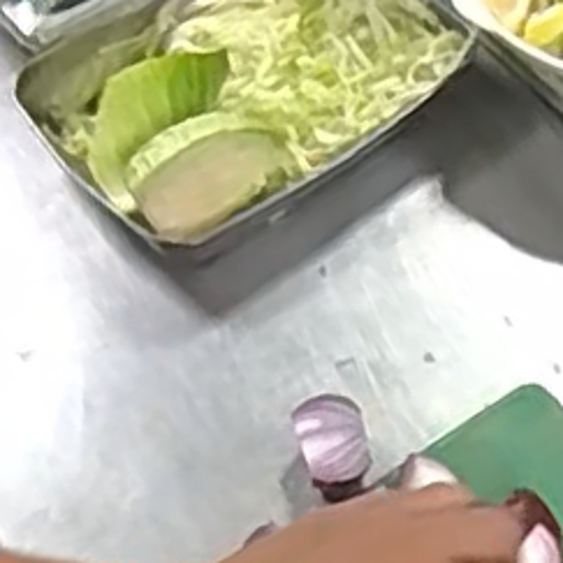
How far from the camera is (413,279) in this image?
0.754 meters

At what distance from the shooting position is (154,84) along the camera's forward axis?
799 mm

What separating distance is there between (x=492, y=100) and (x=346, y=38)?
0.336ft

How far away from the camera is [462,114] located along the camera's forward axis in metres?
0.806

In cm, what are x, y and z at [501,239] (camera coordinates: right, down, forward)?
(13.2, -2.5, 77.3)

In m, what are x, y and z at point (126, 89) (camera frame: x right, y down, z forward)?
(-0.096, -0.119, 0.797)

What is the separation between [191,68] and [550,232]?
0.798ft

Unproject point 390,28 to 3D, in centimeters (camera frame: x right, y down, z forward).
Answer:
(7.0, -16.2, 82.1)

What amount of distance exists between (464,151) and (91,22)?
0.256 meters

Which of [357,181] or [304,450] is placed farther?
[357,181]

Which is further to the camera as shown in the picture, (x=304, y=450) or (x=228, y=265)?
(x=228, y=265)

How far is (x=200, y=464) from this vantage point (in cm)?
70.7

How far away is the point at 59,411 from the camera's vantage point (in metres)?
0.737

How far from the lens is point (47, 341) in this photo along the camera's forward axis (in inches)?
29.82

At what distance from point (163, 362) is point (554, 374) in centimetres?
21.8

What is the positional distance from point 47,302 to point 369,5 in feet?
0.927

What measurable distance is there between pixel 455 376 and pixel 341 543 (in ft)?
0.790

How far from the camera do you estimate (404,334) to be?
0.731 metres

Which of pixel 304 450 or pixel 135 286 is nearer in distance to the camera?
pixel 304 450

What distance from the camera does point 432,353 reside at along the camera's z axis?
72.2 centimetres

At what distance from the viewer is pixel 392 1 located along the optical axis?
0.844 meters
